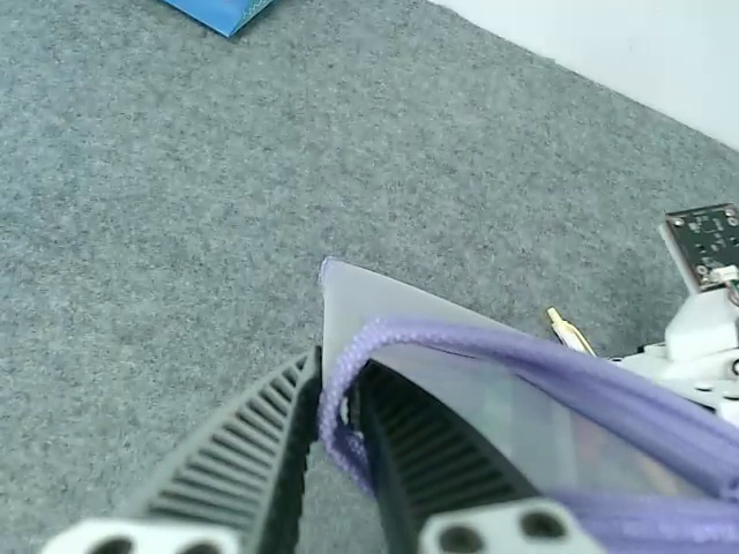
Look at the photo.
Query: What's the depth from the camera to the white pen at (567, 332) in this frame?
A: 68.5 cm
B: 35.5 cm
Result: B
